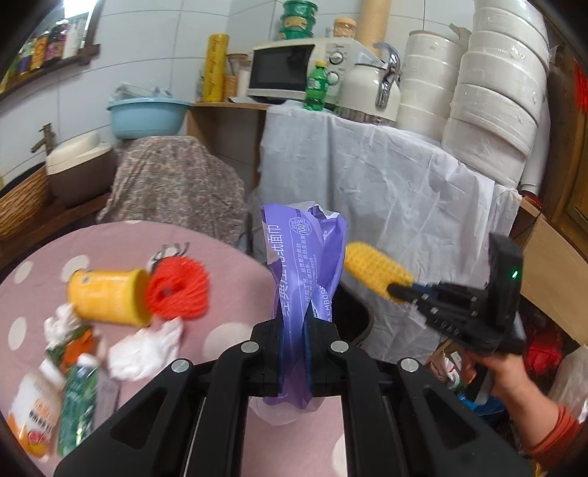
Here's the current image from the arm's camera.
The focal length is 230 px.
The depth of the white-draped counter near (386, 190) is 47 cm.
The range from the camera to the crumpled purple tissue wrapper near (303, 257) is 12 cm.
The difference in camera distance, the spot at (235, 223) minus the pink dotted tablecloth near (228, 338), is 74 cm.
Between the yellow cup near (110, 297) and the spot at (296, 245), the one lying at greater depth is the yellow cup near (110, 297).
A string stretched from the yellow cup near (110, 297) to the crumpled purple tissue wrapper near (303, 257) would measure 22 cm.
